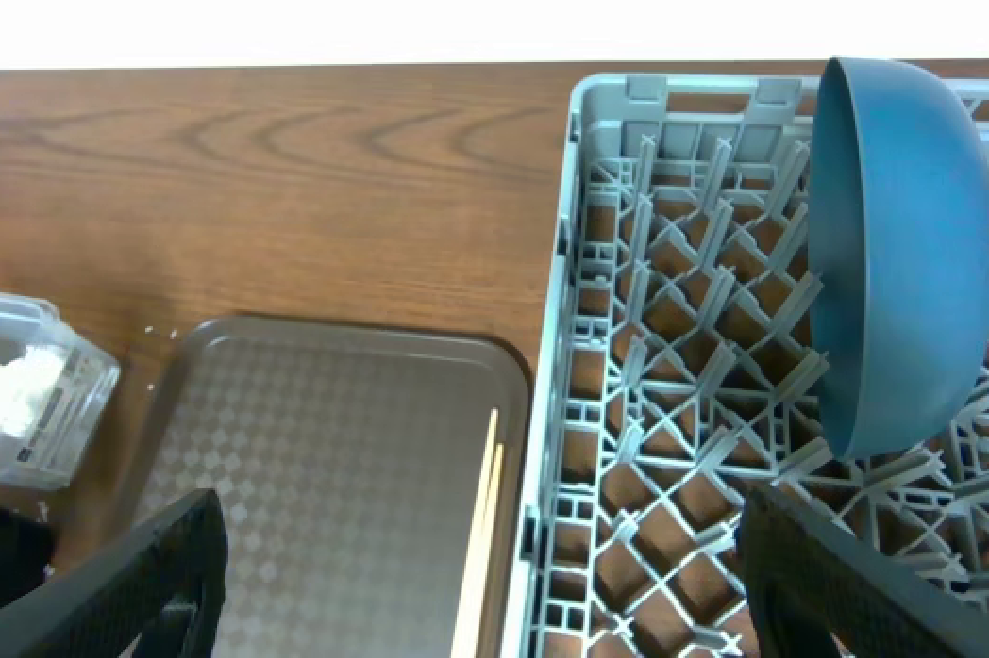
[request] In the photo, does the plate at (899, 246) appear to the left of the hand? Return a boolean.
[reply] False
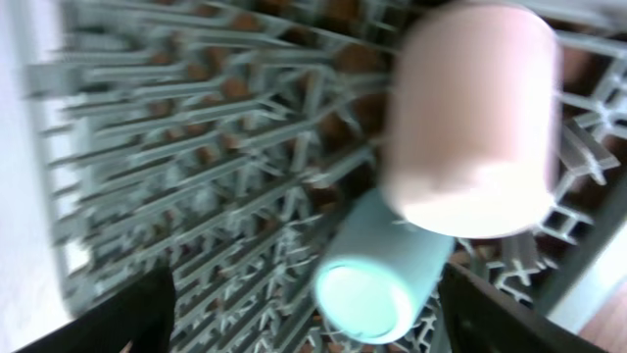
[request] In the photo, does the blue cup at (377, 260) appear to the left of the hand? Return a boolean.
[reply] False
